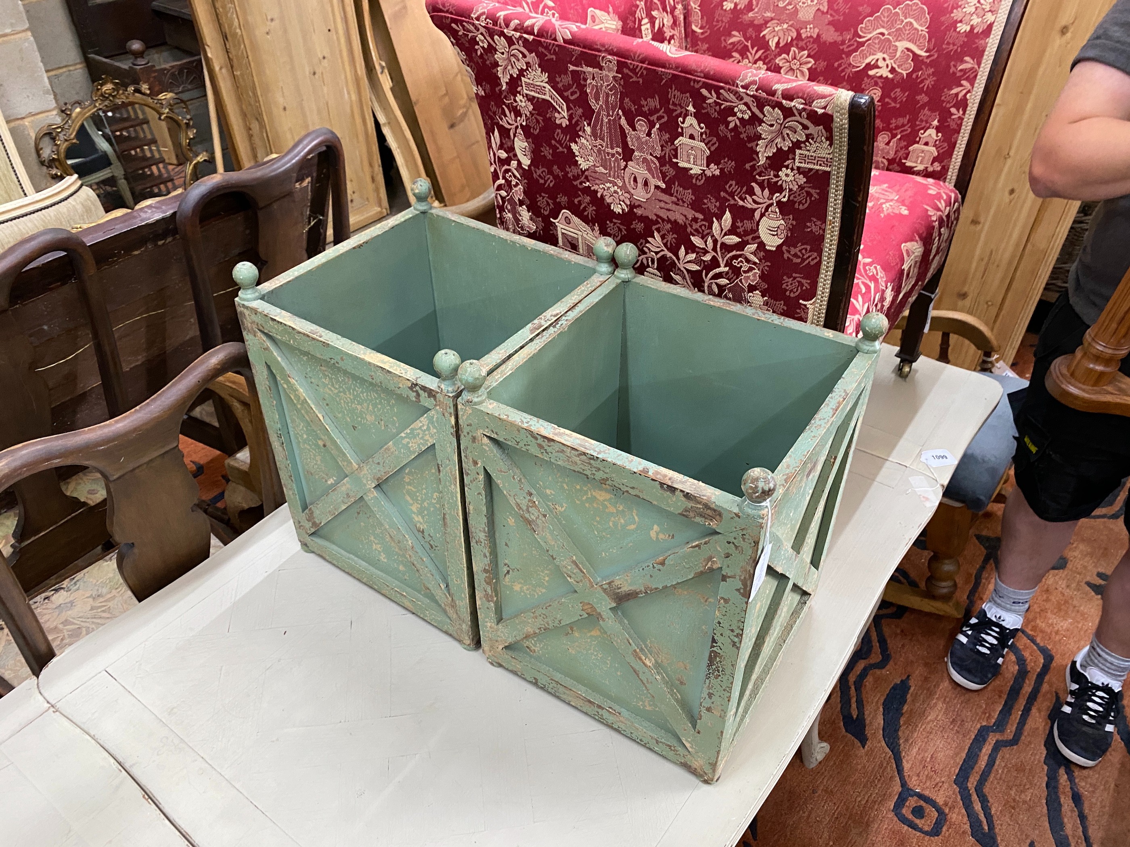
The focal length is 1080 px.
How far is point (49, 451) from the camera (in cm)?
133.7
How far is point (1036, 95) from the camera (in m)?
2.451
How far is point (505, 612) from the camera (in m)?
1.454
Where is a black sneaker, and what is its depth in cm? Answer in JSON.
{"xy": [1086, 717], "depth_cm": 197.0}
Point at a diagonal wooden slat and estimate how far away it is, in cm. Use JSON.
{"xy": [586, 587], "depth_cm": 132.0}
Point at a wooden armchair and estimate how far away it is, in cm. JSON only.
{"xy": [966, 476], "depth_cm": 205.7}
